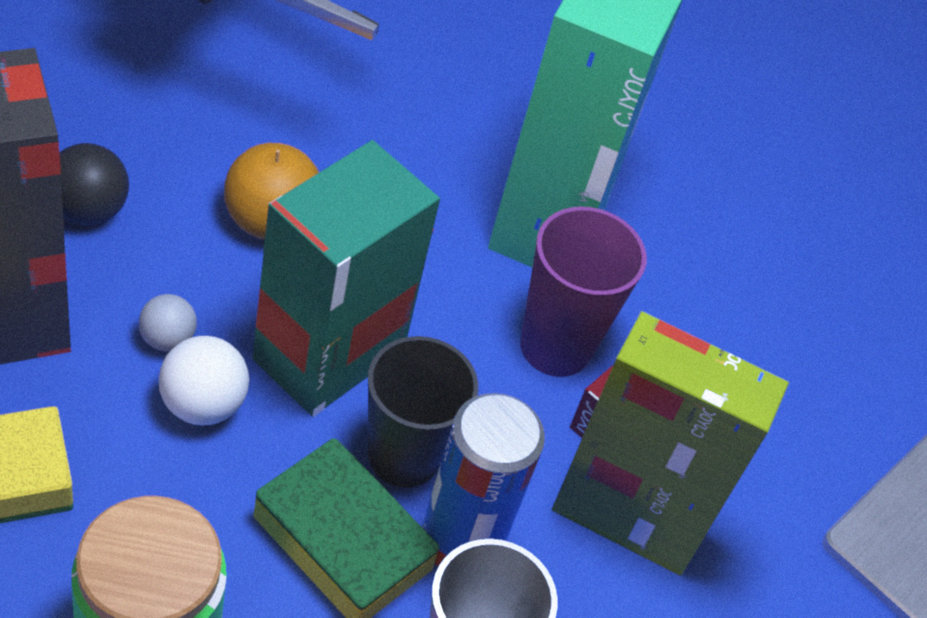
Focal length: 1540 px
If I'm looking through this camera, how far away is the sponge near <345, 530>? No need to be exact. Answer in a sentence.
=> The z-distance from the camera to the sponge near <345, 530> is 93 cm.
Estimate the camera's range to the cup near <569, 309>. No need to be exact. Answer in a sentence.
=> The z-distance from the camera to the cup near <569, 309> is 99 cm.
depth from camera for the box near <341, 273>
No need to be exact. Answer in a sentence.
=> Judging by eye, the box near <341, 273> is 89 cm from the camera.
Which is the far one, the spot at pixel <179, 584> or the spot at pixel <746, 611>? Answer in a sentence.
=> Out of the spot at pixel <179, 584> and the spot at pixel <746, 611>, the one further from the camera is the spot at pixel <746, 611>.
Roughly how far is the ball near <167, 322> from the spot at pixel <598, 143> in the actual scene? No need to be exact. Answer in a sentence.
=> Measured in 3D, the distance from the ball near <167, 322> to the spot at pixel <598, 143> is 30 cm.
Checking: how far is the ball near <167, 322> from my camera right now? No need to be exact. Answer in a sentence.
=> Looking through the camera, the ball near <167, 322> is about 100 cm away.
